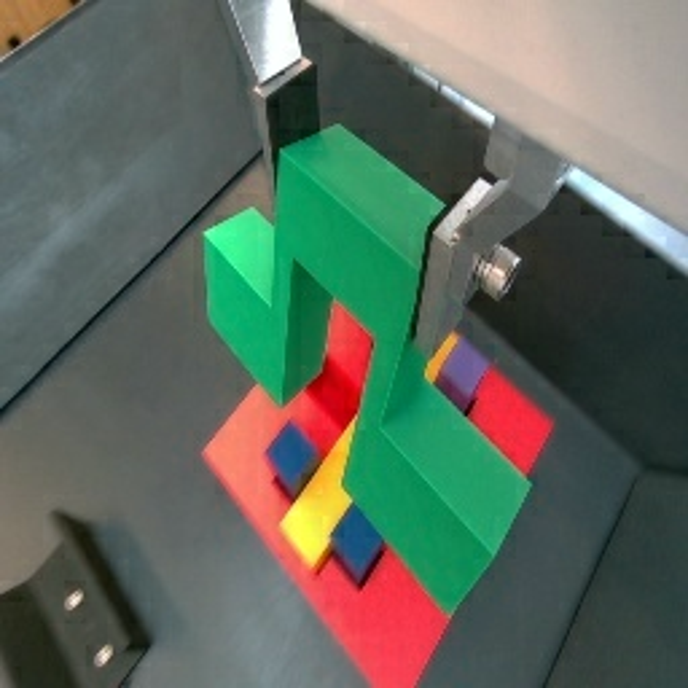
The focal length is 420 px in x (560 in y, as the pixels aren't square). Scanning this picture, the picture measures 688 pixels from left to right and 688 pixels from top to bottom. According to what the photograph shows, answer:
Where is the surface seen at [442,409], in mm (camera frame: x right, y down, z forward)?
(44, 21, 173)

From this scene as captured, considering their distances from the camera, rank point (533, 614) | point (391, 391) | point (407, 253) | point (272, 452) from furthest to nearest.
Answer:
point (533, 614) → point (272, 452) → point (391, 391) → point (407, 253)

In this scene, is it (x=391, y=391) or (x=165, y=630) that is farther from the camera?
(x=165, y=630)

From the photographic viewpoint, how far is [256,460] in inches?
15.02

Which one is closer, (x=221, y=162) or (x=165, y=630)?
(x=165, y=630)

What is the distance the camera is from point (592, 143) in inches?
2.43

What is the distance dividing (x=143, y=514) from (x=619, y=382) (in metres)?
0.477

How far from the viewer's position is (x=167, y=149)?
1.720 ft

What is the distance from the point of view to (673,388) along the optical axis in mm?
365

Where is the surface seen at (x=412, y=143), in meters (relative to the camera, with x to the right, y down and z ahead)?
(0.083, -0.164, 0.457)

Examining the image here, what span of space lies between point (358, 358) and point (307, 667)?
0.215 metres

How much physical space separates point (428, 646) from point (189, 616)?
0.715 ft

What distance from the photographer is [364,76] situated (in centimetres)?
46.3

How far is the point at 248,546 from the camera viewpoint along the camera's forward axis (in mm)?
407

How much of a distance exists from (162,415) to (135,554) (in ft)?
0.357

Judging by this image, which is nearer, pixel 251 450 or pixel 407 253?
pixel 407 253

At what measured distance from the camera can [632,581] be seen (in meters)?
0.358

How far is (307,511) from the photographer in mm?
337

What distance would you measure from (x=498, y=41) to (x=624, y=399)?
0.428 metres

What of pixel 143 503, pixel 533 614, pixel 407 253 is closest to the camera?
pixel 407 253

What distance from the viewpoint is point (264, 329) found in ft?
0.651

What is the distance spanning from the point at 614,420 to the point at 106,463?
0.525 metres

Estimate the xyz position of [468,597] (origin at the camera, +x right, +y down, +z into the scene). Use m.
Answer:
(0.122, 0.176, 0.385)
